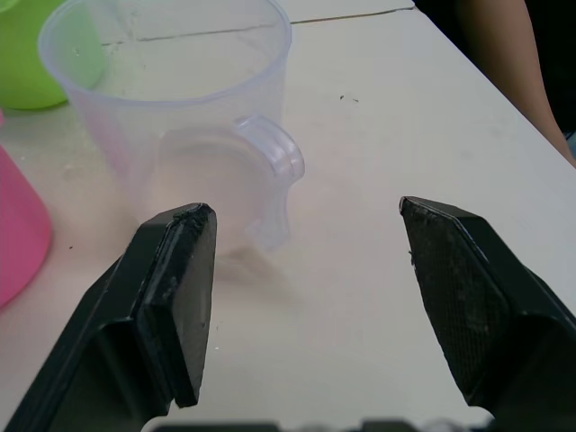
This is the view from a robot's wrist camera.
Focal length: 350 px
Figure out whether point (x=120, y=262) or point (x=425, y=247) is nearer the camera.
Point (x=120, y=262)
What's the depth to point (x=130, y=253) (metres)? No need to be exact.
0.07 m
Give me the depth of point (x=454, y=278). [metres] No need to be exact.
0.07 m
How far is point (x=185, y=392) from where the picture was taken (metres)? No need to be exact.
0.07 m
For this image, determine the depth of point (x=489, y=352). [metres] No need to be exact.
0.06 m
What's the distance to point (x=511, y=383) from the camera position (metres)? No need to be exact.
0.06 m
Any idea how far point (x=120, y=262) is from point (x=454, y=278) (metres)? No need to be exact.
0.06 m
